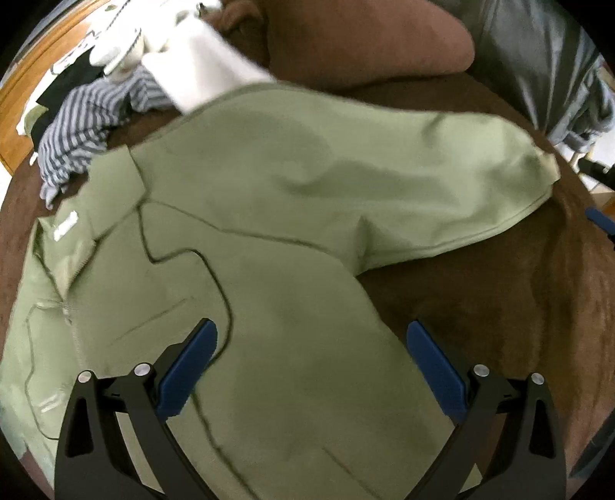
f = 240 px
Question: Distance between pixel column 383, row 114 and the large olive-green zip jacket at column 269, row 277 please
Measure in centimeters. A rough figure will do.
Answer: 19

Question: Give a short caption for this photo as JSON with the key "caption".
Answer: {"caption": "A green jacket spread out on a brown surface beneath a gripper, with other fabrics behind it"}

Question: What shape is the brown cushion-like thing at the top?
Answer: Plump with rounded edges

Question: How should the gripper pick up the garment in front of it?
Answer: Pinch a fold of the fabric gently and lift slowly, so it doesn't snag or drag the things around it.

